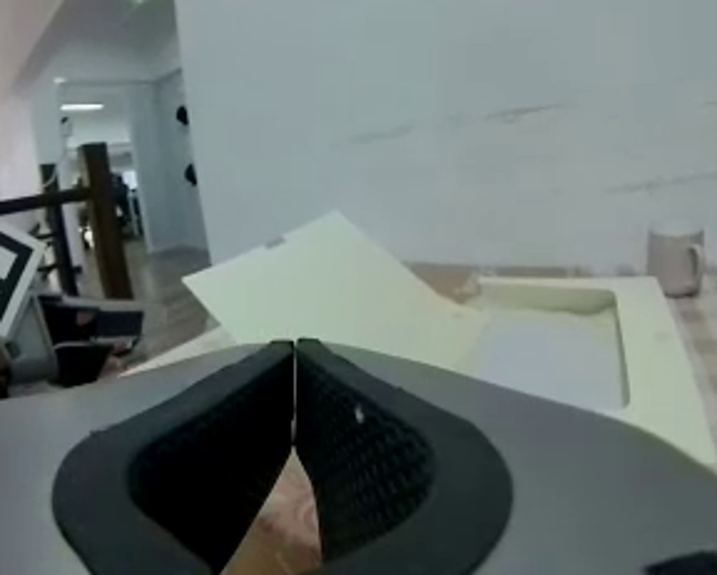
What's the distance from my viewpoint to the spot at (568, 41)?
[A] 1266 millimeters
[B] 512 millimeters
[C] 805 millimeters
[B] 512 millimeters
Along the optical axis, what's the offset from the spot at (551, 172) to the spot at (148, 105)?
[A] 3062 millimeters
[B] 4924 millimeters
[A] 3062 millimeters
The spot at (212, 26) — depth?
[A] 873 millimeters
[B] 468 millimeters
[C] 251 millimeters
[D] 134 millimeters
[A] 873 millimeters
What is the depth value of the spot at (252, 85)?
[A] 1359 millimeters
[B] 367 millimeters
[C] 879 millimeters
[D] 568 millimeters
[C] 879 millimeters
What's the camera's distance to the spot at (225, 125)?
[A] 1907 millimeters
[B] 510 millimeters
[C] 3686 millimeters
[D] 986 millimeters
[D] 986 millimeters
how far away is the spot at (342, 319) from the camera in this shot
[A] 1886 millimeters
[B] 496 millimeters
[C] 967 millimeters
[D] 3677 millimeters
[B] 496 millimeters
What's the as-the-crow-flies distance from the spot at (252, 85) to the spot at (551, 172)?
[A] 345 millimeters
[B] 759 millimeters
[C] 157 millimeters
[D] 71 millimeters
[B] 759 millimeters
